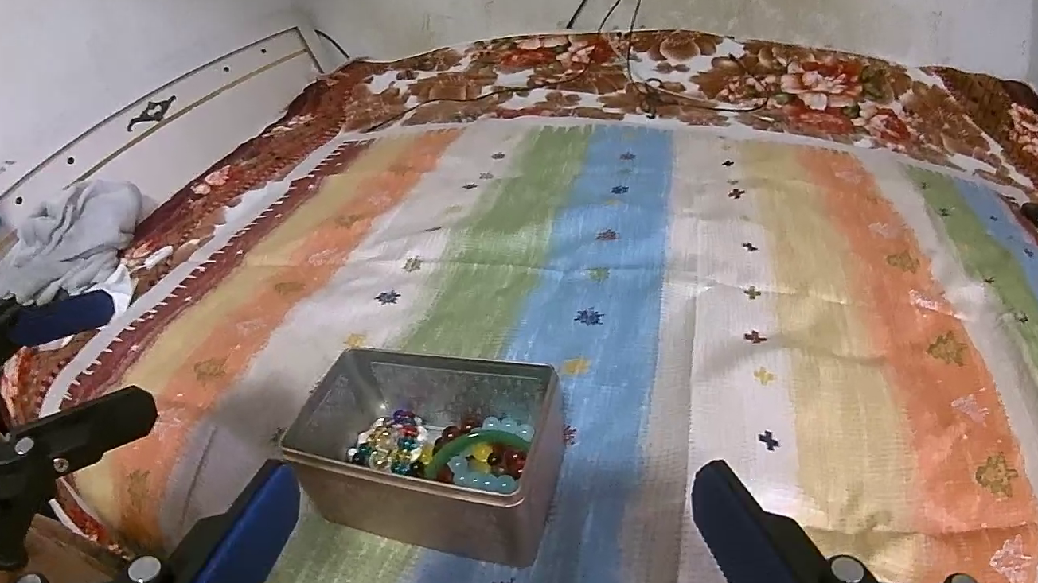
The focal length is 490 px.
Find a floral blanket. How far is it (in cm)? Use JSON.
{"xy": [778, 72], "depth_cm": 75.6}
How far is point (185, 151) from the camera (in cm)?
91.0
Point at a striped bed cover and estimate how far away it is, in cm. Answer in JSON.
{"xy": [778, 327], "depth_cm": 35.7}
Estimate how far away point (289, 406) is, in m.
0.36
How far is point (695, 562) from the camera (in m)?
0.22
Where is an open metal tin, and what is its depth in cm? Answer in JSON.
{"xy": [420, 518], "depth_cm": 23.8}
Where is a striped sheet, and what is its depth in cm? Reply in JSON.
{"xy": [618, 262], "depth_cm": 44.2}
